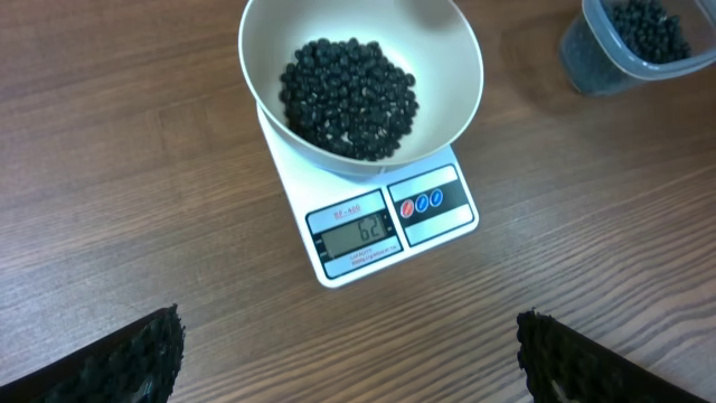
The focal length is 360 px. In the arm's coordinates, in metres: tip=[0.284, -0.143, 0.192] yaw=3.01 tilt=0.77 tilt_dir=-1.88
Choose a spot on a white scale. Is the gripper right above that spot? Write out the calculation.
White scale: pixel (378, 218)
Where the gripper would land: (313, 319)
Gap right in the image ≈ 0.048 m
Gap up in the image ≈ 0.079 m
Image right, in the arm's axes = (cos(yaw), sin(yaw)) = (cos(3.01), sin(3.01)) = (-0.991, 0.131)
Image up, in the arm's axes = (-sin(yaw), cos(yaw)) = (-0.131, -0.991)
Move = gap right × image right + gap up × image up = 0.048 × (-0.991, 0.131) + 0.079 × (-0.131, -0.991) = (-0.058, -0.072) m
New position = tip + move = (0.284, -0.143) + (-0.058, -0.072) = (0.226, -0.215) m
Length of the move = √((-0.058)² + (-0.072)²) = 0.092 m
Lined up (within 0.02 m)? 0.092 ≥ 0.02, so no
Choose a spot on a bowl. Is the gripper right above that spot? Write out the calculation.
Bowl: pixel (421, 31)
Where the gripper would land: (313, 319)
Gap right in the image ≈ 0.073 m
Gap up in the image ≈ 0.226 m
Image right, in the arm's axes = (cos(yaw), sin(yaw)) = (cos(3.01), sin(3.01)) = (-0.991, 0.131)
Image up, in the arm's axes = (-sin(yaw), cos(yaw)) = (-0.131, -0.991)
Move = gap right × image right + gap up × image up = 0.073 × (-0.991, 0.131) + 0.226 × (-0.131, -0.991) = (-0.102, -0.214) m
New position = tip + move = (0.284, -0.143) + (-0.102, -0.214) = (0.182, -0.357) m
Length of the move = √((-0.102)² + (-0.214)²) = 0.237 m
Lined up (within 0.02 m)? 0.237 ≥ 0.02, so no
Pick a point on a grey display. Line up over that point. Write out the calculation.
Grey display: pixel (361, 233)
Where the gripper would land: (313, 319)
Gap right in the image ≈ 0.034 m
Gap up in the image ≈ 0.067 m
Image right, in the arm's axes = (cos(yaw), sin(yaw)) = (cos(3.01), sin(3.01)) = (-0.991, 0.131)
Image up, in the arm's axes = (-sin(yaw), cos(yaw)) = (-0.131, -0.991)
Move = gap right × image right + gap up × image up = 0.034 × (-0.991, 0.131) + 0.067 × (-0.131, -0.991) = (-0.042, -0.062) m
New position = tip + move = (0.284, -0.143) + (-0.042, -0.062) = (0.242, -0.205) m
Length of the move = √((-0.042)² + (-0.062)²) = 0.075 m
Lined up to begin with (within 0.02 m)? 0.075 ≥ 0.02, so no
